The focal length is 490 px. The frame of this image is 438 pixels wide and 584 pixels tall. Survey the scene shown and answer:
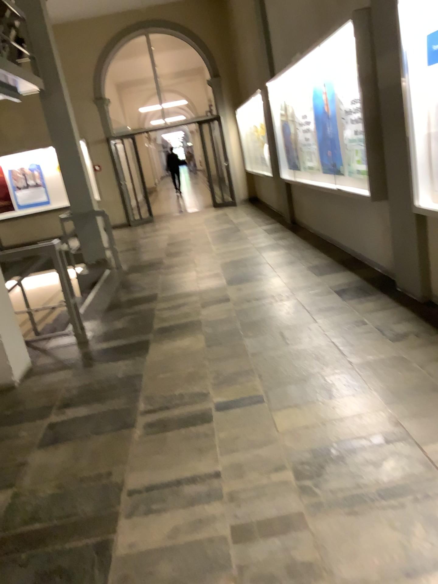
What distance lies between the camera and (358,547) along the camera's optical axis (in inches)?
67.2

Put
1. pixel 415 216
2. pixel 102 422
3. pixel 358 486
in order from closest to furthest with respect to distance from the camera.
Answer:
1. pixel 358 486
2. pixel 102 422
3. pixel 415 216

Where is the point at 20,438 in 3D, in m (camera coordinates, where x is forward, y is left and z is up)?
(2.92, 1.20, -0.89)

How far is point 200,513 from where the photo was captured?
2012 millimetres

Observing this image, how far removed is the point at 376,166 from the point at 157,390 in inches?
98.2

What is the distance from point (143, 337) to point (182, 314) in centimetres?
51

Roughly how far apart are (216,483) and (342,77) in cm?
382

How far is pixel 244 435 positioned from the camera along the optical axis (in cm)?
250

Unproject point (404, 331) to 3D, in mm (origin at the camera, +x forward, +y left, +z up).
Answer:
(3371, -1274, -280)

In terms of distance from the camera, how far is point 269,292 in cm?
475

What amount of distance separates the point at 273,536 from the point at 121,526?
65 cm

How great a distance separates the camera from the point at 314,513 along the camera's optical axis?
189 centimetres

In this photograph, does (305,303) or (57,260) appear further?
(57,260)

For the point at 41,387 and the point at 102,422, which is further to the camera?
the point at 41,387

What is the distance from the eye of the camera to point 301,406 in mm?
2672

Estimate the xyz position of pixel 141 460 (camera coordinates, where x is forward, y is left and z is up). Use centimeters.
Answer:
(245, 39, -86)

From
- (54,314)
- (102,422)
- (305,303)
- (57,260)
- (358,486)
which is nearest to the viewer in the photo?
(358,486)

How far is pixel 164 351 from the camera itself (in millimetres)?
3832

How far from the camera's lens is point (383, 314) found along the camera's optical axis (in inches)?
146

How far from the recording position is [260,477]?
2164 millimetres

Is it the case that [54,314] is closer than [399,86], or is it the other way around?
[399,86]

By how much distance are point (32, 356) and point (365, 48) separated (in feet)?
12.2

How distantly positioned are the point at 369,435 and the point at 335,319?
5.15 ft
